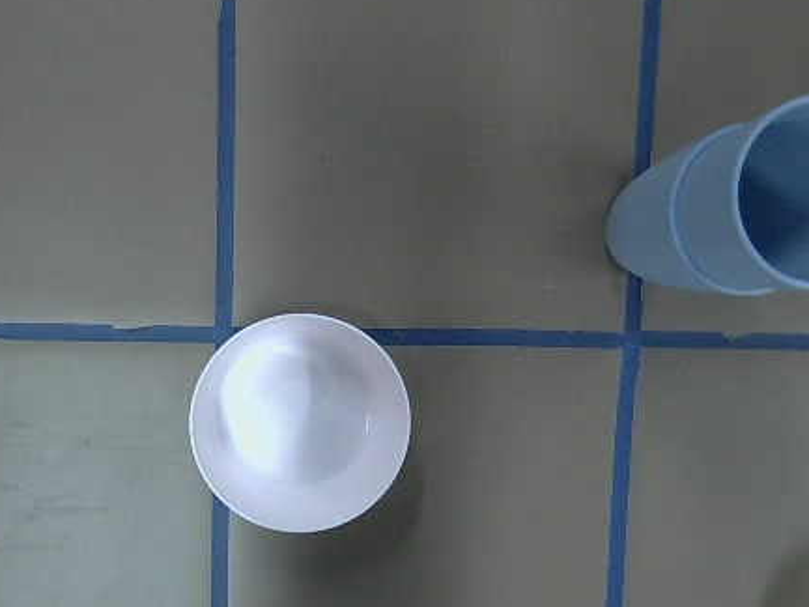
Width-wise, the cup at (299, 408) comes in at 12 centimeters.
